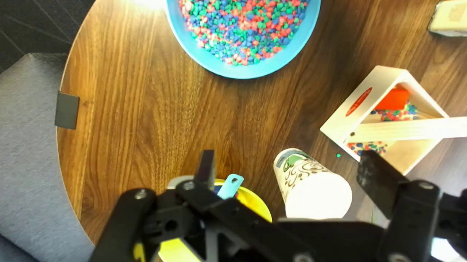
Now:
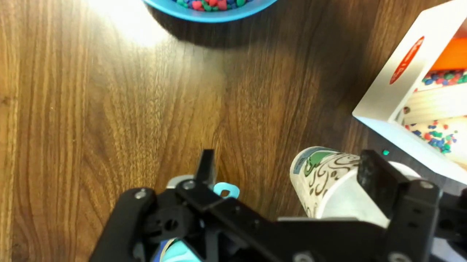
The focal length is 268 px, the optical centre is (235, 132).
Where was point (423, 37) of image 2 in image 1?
[371, 88]
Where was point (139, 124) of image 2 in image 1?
[176, 126]
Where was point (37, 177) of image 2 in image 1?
[103, 155]
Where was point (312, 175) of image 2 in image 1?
[287, 172]
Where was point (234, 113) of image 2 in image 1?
[241, 123]
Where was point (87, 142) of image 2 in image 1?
[139, 135]
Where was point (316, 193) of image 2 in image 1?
[289, 184]
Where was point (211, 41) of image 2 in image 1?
hidden
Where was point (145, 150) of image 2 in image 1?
[178, 142]
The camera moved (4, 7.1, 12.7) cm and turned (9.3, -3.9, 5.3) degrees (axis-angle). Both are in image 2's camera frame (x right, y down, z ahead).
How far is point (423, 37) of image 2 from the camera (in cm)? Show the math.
Same point in image 1: (371, 88)
Lens distortion: small
Corrected for the turn = (371, 88) rotated by (-9.3, 3.9, -5.3) degrees = (389, 118)
Shift in y = 118 - 37 = 81 px
Pixels from centre = 118 - 132 = -14 px
Depth = (focal length * move down - pixels from centre * move ahead) / shift = (268 * 7.1 - (-14) * 12.7) / 81 = (1902.8 - (-177.8)) / 81 = 2080.6 / 81 = 25.7 cm
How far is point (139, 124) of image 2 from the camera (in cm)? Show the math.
Same point in image 1: (176, 126)
Lens distortion: small
Corrected for the turn = (176, 126) rotated by (-9.3, 3.9, -5.3) degrees = (196, 174)
Shift in x = 196 - 139 = 57 px
Pixels from centre = 196 - 235 = -39 px
Depth = (focal length * move right - pixels from centre * move ahead) / shift = (268 * 4 - (-39) * 12.7) / 57 = (1072 - (-495.3)) / 57 = 1567.3 / 57 = 27.5 cm
